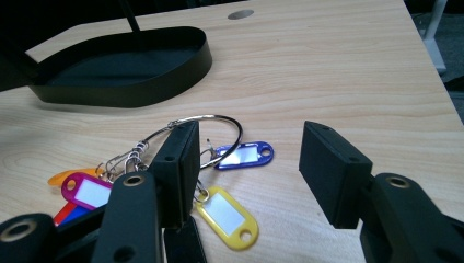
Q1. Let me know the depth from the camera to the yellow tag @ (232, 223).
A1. Roughly 14.1 centimeters from the viewpoint.

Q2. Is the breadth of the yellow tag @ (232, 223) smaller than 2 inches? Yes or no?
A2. yes

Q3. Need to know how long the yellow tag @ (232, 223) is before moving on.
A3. Maybe 3.9 centimeters.

